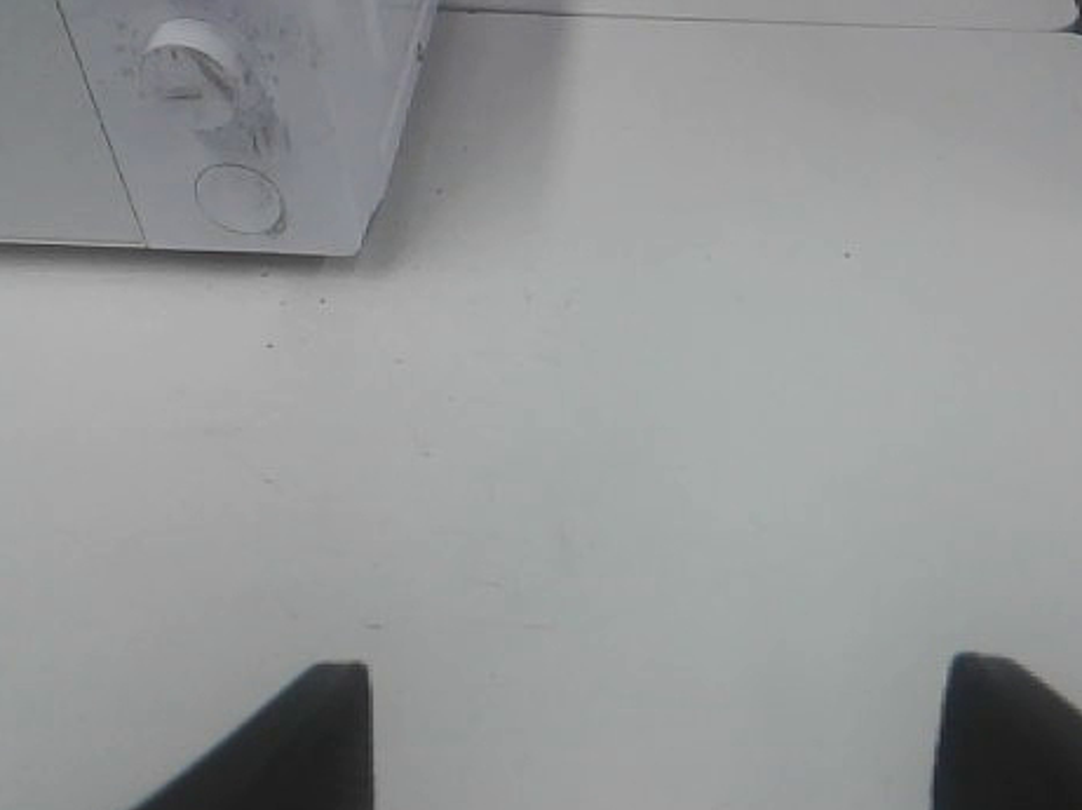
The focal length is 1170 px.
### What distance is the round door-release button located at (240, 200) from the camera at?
49.5 centimeters

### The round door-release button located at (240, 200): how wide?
3.5 centimeters

